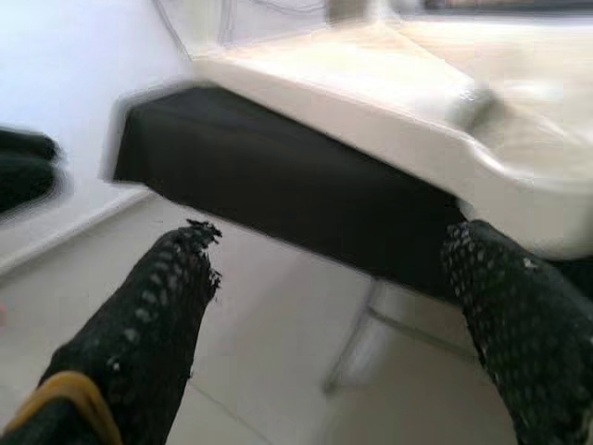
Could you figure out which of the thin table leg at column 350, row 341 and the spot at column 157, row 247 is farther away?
The thin table leg at column 350, row 341
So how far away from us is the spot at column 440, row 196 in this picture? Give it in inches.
8.9 in
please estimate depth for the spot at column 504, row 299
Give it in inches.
2.9 in
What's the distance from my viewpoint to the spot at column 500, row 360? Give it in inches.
2.9 in
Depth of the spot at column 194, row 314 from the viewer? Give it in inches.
3.2 in
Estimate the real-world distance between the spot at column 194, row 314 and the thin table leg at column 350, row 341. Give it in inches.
32.6 in
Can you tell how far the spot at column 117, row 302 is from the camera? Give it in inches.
2.6 in
